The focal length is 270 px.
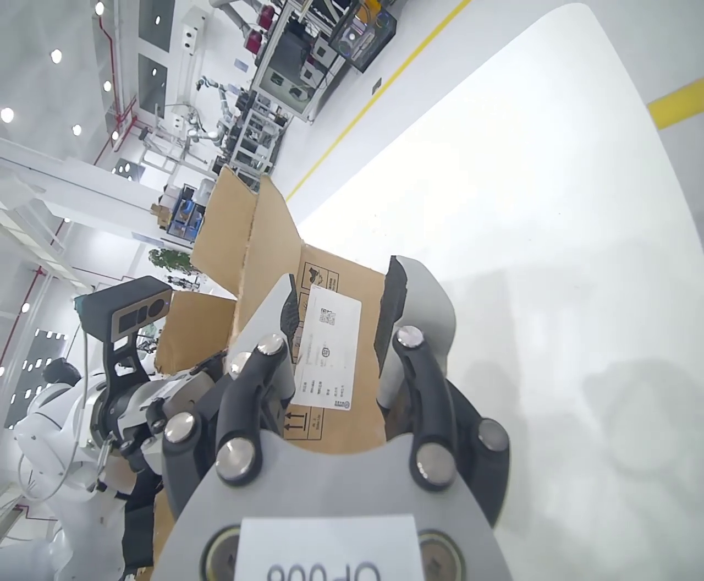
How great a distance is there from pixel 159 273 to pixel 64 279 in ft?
7.890

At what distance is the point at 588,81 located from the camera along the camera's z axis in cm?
23.5

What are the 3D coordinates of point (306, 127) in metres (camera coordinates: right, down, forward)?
(-0.573, -2.120, 3.738)

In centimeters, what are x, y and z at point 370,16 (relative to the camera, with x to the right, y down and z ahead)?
(21.0, -221.7, 214.5)

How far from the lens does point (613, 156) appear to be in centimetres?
20.5

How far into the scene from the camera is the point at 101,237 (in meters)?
5.777

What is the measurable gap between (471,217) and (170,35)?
7257 mm

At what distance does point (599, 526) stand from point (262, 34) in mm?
4362

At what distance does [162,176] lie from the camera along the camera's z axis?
5616 millimetres

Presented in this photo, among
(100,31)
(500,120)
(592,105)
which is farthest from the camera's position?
(100,31)

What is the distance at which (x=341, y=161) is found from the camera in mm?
2350

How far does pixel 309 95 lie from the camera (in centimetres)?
323.6

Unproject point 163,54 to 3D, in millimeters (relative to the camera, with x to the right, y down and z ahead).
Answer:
(-3699, -4486, 5001)

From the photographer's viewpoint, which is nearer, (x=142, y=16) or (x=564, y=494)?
(x=564, y=494)

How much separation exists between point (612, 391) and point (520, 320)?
0.274ft

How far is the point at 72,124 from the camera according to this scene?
475.3 centimetres

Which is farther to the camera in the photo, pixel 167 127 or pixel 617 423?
pixel 167 127

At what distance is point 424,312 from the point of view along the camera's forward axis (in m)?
0.095

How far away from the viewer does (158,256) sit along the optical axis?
5.662m

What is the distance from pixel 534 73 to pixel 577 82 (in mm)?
61

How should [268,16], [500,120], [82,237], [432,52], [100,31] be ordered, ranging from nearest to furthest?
[500,120]
[432,52]
[268,16]
[100,31]
[82,237]

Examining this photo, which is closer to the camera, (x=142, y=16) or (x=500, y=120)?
(x=500, y=120)

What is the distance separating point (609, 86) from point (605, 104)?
0.020 m
